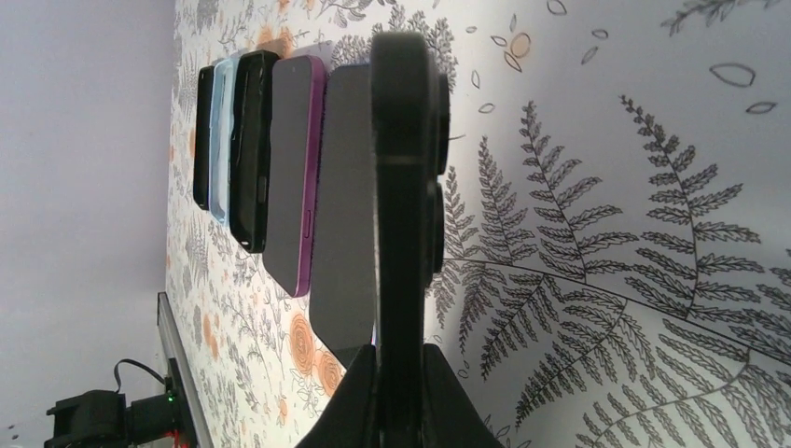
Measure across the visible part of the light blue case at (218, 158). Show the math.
True span ≈ 15.2 cm
Edge pixels: (215, 219), (225, 59)
Apparent span = √((225 − 215)² + (219 − 59)²) = 160 px
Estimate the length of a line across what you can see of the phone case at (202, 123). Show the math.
True span ≈ 15.3 cm
Edge pixels: (200, 207), (205, 66)
Apparent span = √((205 − 200)² + (207 − 66)²) = 141 px
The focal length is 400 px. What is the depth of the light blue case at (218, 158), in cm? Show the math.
Distance = focal length × true span ÷ apparent span = 400 × 15.2 ÷ 160 = 38.0 cm
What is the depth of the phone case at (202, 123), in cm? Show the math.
Distance = focal length × true span ÷ apparent span = 400 × 15.3 ÷ 141 = 43.4 cm
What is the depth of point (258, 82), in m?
0.295
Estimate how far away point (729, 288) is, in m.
0.085
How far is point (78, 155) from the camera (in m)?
0.684
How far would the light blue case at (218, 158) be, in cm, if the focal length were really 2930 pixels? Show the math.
Distance = focal length × true span ÷ apparent span = 2930 × 15.2 ÷ 160 = 278.4 cm
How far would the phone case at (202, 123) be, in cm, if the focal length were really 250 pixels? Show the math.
Distance = focal length × true span ÷ apparent span = 250 × 15.3 ÷ 141 = 27.1 cm
